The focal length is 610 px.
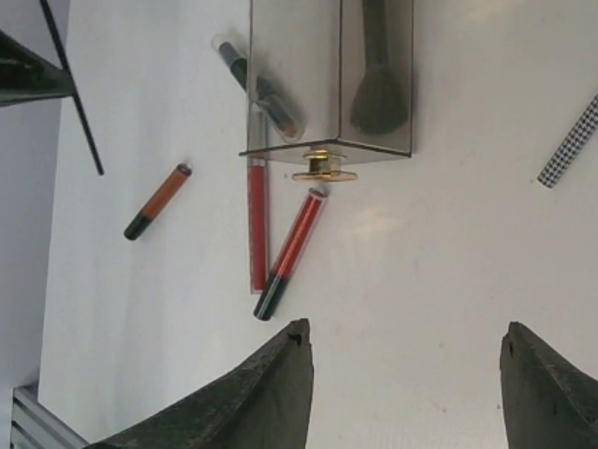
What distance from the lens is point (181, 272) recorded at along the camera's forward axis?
0.551m

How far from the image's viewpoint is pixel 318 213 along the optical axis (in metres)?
0.422

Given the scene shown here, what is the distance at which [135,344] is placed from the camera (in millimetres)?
606

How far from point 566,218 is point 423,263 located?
3.61 inches

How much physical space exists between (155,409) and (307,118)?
0.319m

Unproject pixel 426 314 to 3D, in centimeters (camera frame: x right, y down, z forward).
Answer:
(7.5, 5.3, 34.8)

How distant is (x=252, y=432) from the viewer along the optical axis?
3.65 inches

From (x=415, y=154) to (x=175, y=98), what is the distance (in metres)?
0.277

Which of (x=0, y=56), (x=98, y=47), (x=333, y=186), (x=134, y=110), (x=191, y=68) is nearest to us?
(x=333, y=186)

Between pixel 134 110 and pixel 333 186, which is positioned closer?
pixel 333 186

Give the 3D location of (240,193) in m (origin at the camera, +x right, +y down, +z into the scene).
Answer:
(-0.042, -0.023, 0.490)

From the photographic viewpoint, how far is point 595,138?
0.908 ft

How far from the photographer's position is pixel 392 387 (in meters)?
0.365

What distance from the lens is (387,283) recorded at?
37.3 centimetres

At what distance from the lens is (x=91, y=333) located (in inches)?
26.54

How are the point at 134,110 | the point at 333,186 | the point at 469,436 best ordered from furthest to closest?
the point at 134,110
the point at 333,186
the point at 469,436

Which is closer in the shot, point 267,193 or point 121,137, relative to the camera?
point 267,193

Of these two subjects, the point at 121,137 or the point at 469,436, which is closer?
the point at 469,436

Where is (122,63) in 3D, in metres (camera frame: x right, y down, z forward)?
(-0.166, -0.155, 0.645)

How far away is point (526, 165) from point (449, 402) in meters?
0.139

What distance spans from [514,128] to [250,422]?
26.3 centimetres

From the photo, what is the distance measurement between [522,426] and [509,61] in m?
0.248

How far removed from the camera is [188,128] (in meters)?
0.550
